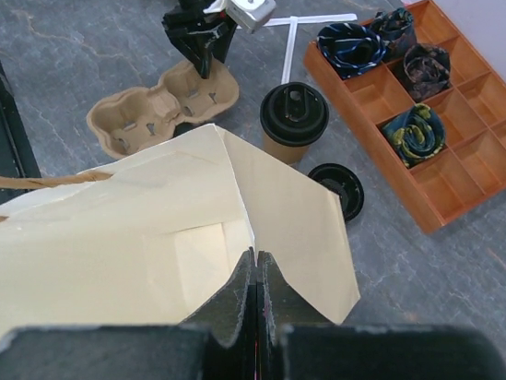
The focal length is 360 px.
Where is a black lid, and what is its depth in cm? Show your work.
Location: (294, 110)
Endpoints: (261, 114), (328, 114)
Apparent size = 328 - 261 = 67 px
True size ~ 8.6 cm
Distance = focal length * true size / apparent size = 360 * 8.6 / 67 = 46.2 cm
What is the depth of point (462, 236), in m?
0.54
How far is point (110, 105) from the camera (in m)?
0.49
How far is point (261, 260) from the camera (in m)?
0.14
